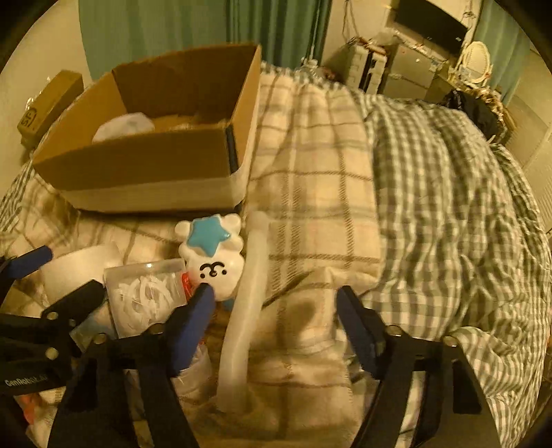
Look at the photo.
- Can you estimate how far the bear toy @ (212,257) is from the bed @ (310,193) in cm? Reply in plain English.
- Close to 10.8 centimeters.
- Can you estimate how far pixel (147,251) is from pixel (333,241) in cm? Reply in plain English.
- Just about 16.4 centimeters.
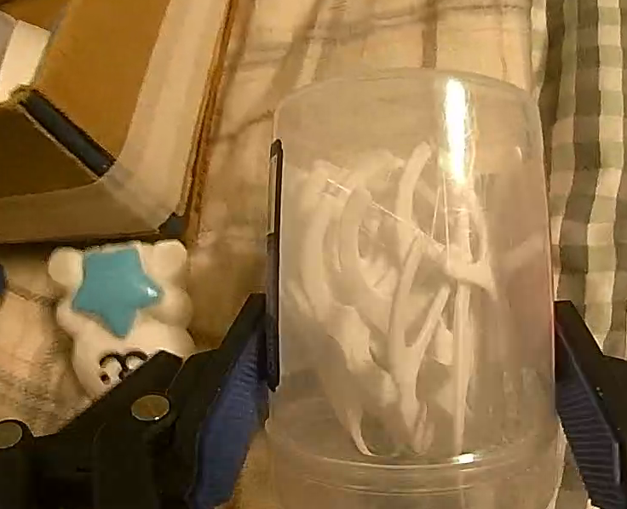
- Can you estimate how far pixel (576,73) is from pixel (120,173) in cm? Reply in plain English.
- Close to 16.4 centimeters.
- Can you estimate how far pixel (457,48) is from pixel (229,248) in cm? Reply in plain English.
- Just about 11.3 centimeters.
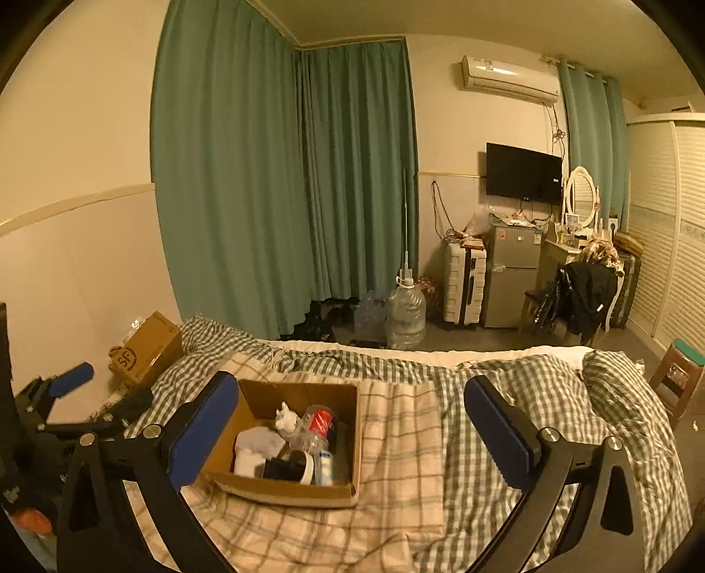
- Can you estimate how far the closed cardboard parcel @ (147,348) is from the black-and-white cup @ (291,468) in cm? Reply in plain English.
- Close to 47.6 centimeters.
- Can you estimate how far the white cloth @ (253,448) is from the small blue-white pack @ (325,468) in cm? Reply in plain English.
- Just about 12.7 centimeters.
